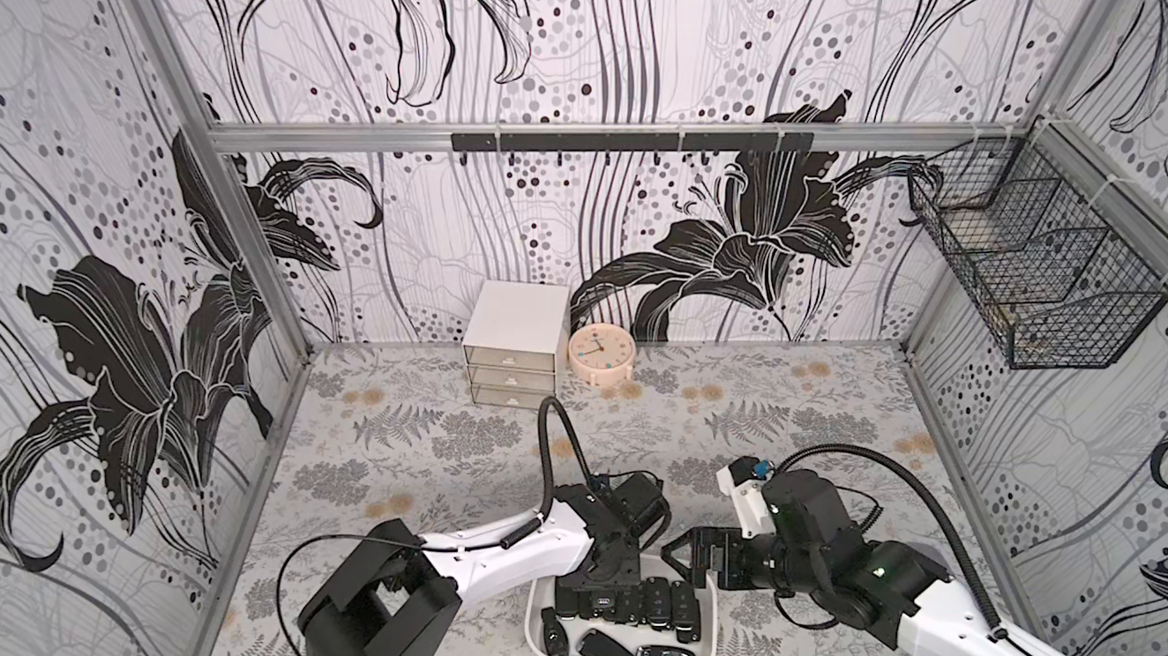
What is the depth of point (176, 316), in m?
0.891
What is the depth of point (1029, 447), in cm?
97.4
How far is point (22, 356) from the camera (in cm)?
64.4
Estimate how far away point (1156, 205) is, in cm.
75.1
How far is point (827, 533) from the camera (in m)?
0.599
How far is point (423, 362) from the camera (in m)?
1.210
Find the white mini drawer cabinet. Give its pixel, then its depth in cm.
(517, 332), 107.2 cm
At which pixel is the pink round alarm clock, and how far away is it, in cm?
(600, 354), 118.8 cm
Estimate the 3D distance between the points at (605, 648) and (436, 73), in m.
0.815
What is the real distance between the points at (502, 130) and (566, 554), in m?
0.630
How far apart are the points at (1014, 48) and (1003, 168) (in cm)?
16.7
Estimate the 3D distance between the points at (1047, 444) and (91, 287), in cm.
126.7
